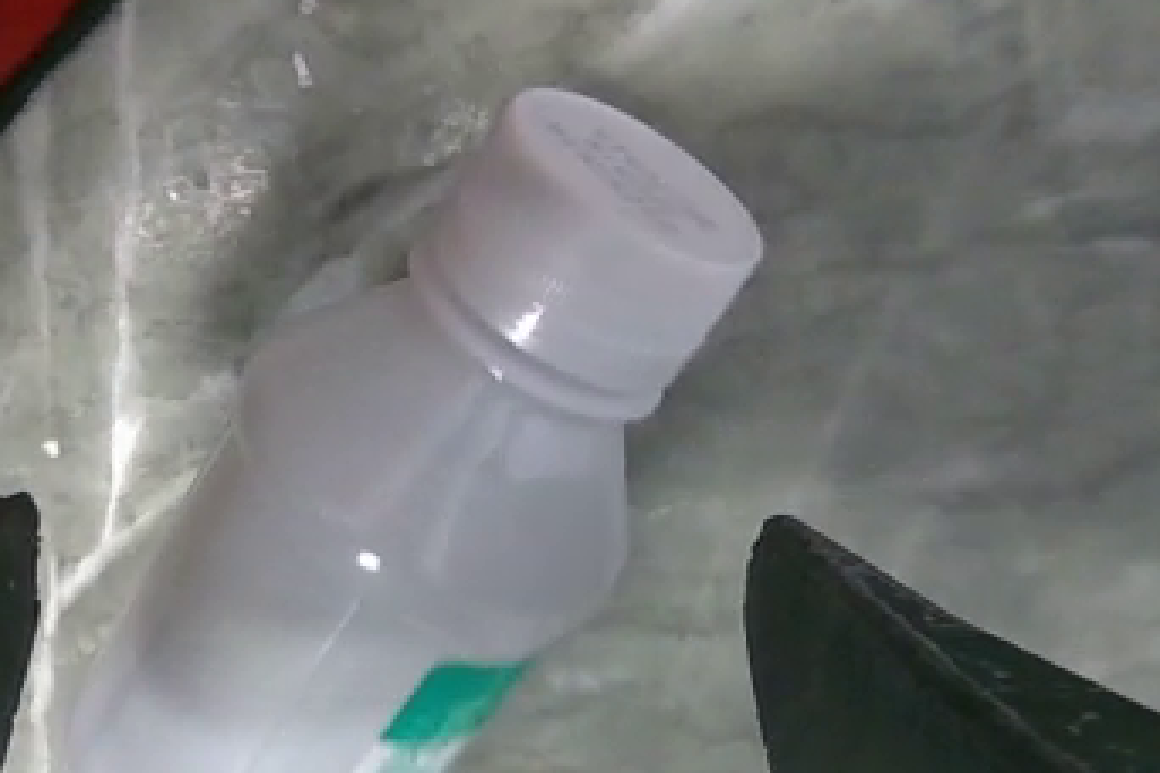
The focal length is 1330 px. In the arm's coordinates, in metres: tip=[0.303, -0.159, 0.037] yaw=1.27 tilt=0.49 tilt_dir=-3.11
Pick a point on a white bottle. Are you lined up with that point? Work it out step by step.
White bottle: pixel (405, 520)
Going straight down, the gripper lands at: (390, 535)
Error right in the picture: about 0.006 m
Error up in the picture: about 0.012 m
Picture right, in the arm's axes = (cos(yaw), sin(yaw)) = (cos(1.27), sin(1.27)) = (0.296, 0.955)
Picture up, in the arm's axes = (-sin(yaw), cos(yaw)) = (-0.955, 0.296)
Move = error right * picture right + error up * picture up = 0.006 * (0.296, 0.955) + 0.012 * (-0.955, 0.296) = (-0.010, 0.009) m
Goal = tip + move = (0.303, -0.159) + (-0.010, 0.009) = (0.293, -0.150) m
Distance to move = sqrt((-0.010)^2 + 0.009^2) = 0.013 m
Lined up (within 0.02 m)? 0.013 < 0.02, so yes
